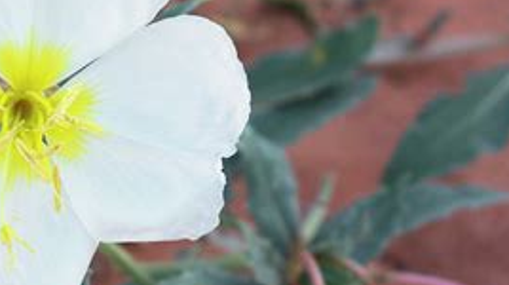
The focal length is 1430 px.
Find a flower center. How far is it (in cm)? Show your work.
Position in the image: (23, 122)
Opposite edges: (10, 253), (33, 42)
Size in the image = √((33 - 10)² + (253 - 42)²) = 212 px
Physical size ≈ 3.3 cm
Distance = focal length · physical size / size in the image = 1430 · 3.3 / 212 = 22.3 cm
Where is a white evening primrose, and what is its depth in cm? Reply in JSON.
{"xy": [33, 111], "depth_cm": 22.5}
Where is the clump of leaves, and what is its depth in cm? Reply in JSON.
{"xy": [299, 230], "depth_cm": 26.5}
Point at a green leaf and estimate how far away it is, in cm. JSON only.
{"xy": [395, 217], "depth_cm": 26.8}
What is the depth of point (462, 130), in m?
0.311
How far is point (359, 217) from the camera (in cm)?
26.7
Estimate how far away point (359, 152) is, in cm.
32.4
